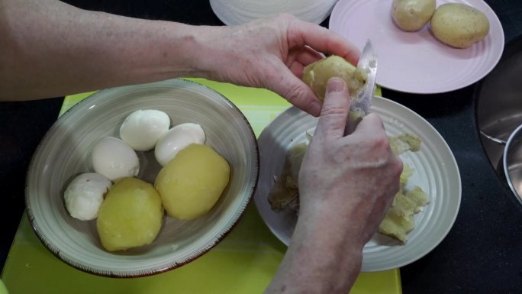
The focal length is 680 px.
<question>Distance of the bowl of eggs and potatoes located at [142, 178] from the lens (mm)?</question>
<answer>It's roughly 737 millimeters from the lens.</answer>
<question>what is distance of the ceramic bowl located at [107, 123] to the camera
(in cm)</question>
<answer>Looks like 74.9 centimeters.</answer>
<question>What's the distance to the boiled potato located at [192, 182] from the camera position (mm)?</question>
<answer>Around 674 millimeters.</answer>
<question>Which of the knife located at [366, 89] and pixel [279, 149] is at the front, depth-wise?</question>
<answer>Closer: the knife located at [366, 89]</answer>
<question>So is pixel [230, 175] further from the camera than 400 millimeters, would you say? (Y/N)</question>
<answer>Y.</answer>
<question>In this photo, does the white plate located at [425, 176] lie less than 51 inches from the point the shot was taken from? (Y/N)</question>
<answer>Y.</answer>
